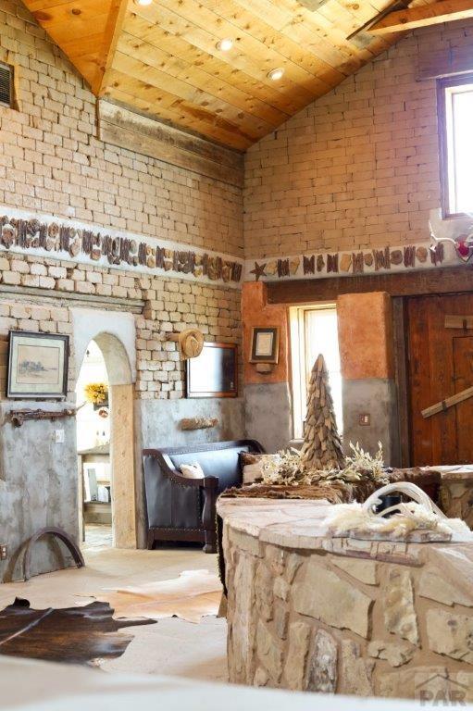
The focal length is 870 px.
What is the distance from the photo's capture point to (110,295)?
869cm

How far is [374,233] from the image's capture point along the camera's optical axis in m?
10.2

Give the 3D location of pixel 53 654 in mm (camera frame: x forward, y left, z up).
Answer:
(5184, 1086, -1775)

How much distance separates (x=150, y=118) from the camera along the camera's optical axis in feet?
30.7

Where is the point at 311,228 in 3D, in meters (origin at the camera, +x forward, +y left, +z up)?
(10.54, -0.90, 1.53)

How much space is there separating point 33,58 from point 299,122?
150 inches

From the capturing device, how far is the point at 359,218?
33.7 feet

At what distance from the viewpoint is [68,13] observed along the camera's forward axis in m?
7.78

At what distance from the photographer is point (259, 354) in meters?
10.6

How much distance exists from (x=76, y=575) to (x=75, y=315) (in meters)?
2.39

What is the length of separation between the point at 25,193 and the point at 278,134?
4.12m

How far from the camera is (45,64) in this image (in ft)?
26.3

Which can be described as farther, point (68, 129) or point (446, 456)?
point (446, 456)

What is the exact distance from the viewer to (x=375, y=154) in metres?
10.2

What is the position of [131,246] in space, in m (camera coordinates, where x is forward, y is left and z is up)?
(9.01, 1.08, 1.12)

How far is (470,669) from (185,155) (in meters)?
8.10

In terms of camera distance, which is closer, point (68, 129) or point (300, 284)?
point (68, 129)

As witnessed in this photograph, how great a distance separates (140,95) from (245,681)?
22.1 ft

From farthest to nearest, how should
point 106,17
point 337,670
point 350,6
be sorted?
point 350,6 > point 106,17 > point 337,670

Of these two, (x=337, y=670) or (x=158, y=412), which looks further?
(x=158, y=412)

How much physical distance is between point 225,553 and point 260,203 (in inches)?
291

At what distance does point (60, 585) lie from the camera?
714 centimetres

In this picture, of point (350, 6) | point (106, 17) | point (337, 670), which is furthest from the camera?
point (350, 6)
